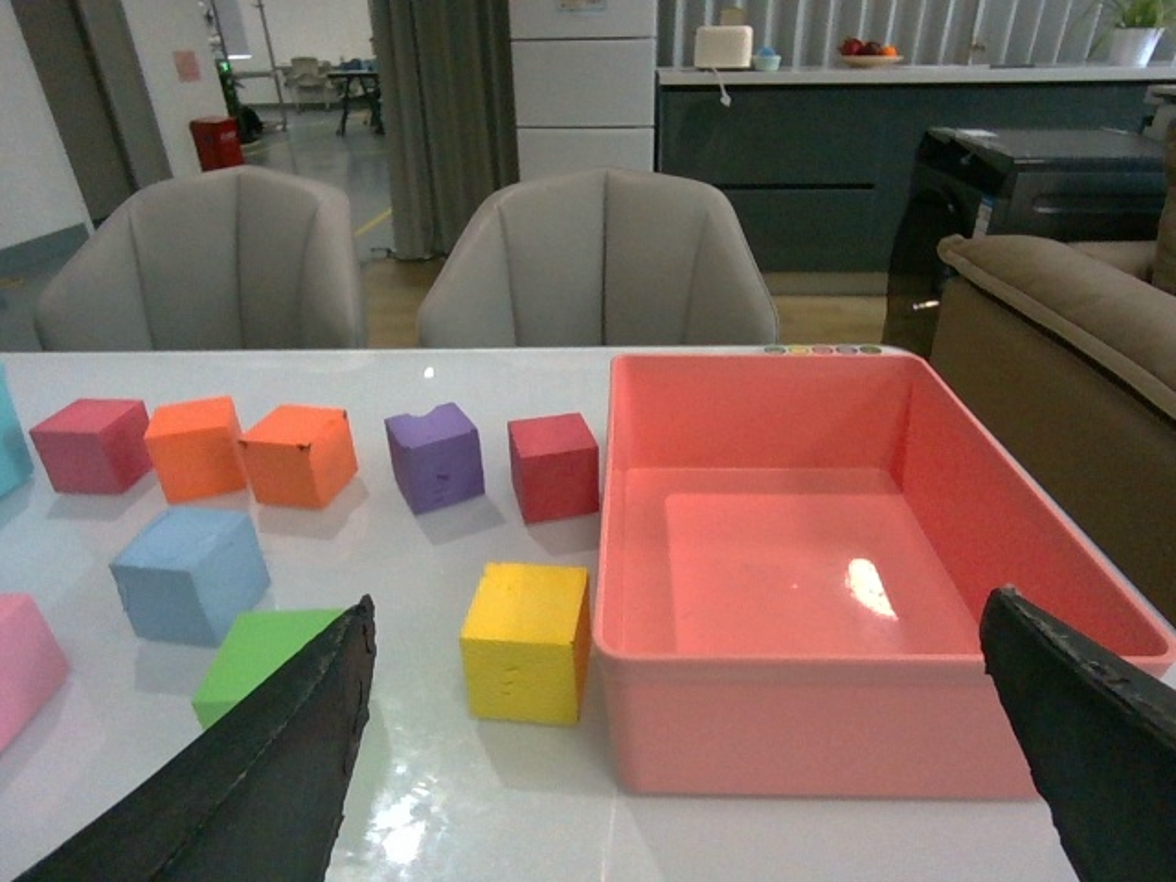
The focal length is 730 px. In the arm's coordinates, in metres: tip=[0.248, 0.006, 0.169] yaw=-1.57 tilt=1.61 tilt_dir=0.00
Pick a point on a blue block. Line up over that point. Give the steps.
Blue block: pixel (190, 574)
Where the gripper would land: below the picture
Error right in the picture ≈ -0.248 m
Error up in the picture ≈ 0.265 m
Picture right, in the arm's axes = (cos(yaw), sin(yaw)) = (cos(-1.57), sin(-1.57)) = (0.001, -1.000)
Picture up, in the arm's axes = (-sin(yaw), cos(yaw)) = (1.000, 0.001)
Move = error right × picture right + error up × picture up = -0.248 × (0.001, -1.000) + 0.265 × (1.000, 0.001) = (0.265, 0.248) m
Target = tip + move = (0.248, 0.006) + (0.265, 0.248) = (0.513, 0.254) m
Length of the move = √(0.265² + 0.248²) = 0.363 m
Lined up before the move (within 0.02 m)? 0.363 ≥ 0.02, so no
